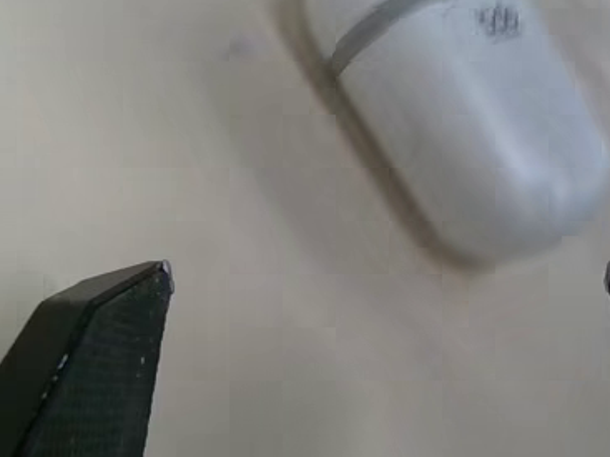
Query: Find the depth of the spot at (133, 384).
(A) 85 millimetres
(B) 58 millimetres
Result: A
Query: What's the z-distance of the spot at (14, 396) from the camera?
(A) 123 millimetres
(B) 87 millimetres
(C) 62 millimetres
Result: C
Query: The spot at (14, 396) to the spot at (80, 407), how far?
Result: 8 millimetres
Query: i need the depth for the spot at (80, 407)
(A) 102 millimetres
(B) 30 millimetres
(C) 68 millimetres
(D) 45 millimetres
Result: C
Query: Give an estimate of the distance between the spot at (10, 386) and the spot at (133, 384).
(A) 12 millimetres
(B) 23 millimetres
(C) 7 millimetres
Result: B
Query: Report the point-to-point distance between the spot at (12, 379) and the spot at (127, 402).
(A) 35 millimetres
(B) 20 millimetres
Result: B
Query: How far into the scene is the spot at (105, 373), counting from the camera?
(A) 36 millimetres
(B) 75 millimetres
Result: B
